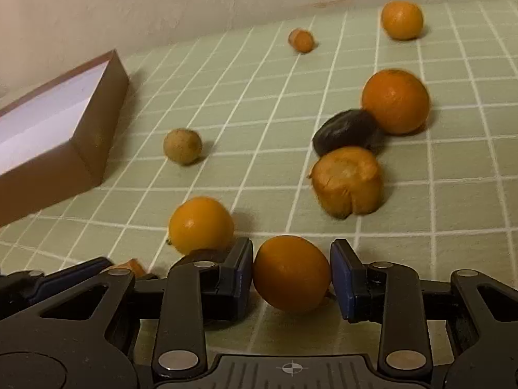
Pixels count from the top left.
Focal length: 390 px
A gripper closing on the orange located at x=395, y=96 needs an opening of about four centimetres.
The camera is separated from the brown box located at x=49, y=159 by twenty-five centimetres.
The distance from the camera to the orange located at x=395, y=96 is twenty-two centimetres.
